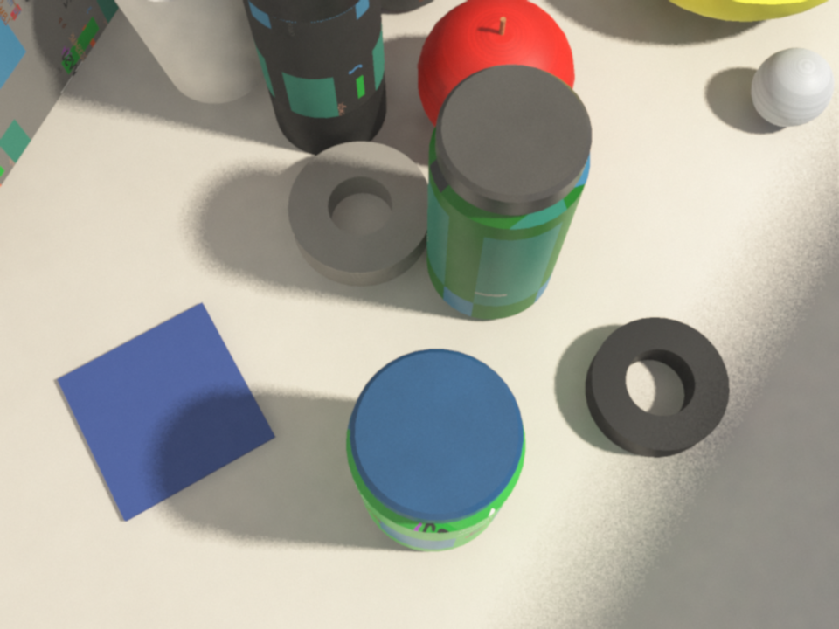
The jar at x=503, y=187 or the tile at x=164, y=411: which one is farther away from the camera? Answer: The tile.
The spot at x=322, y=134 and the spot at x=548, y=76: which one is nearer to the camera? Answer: The spot at x=548, y=76.
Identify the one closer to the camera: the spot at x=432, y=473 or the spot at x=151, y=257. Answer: The spot at x=432, y=473.
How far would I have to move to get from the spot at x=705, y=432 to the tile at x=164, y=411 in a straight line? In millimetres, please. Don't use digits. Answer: Two hundred fifty-three millimetres.
